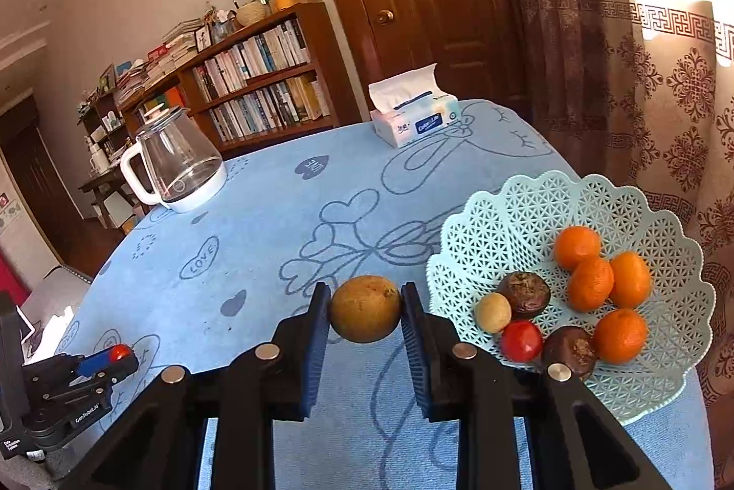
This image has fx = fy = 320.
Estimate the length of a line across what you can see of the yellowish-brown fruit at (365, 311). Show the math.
Physical span ≈ 2.6 cm
Edge pixels: (365, 275), (365, 342)
Span in the image = 342 - 275 = 67 px
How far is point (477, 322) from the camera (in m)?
0.193
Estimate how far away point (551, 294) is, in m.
0.210
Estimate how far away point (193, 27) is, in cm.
124.6
